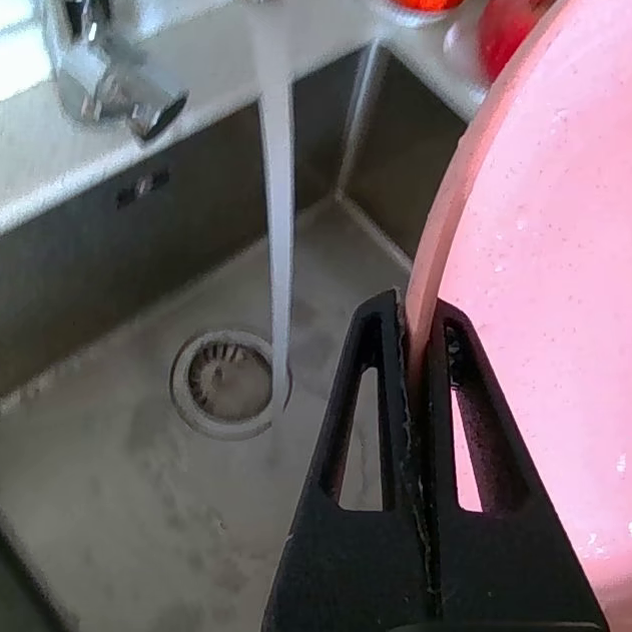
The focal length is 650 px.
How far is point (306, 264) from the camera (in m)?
0.720
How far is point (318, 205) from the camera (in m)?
0.745
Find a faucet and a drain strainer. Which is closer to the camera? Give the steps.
Faucet: pixel (112, 86), depth ≈ 40.6 cm
Drain strainer: pixel (219, 382), depth ≈ 64.4 cm
Depths: 40.6 < 64.4
Closer: faucet
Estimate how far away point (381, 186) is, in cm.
71.0
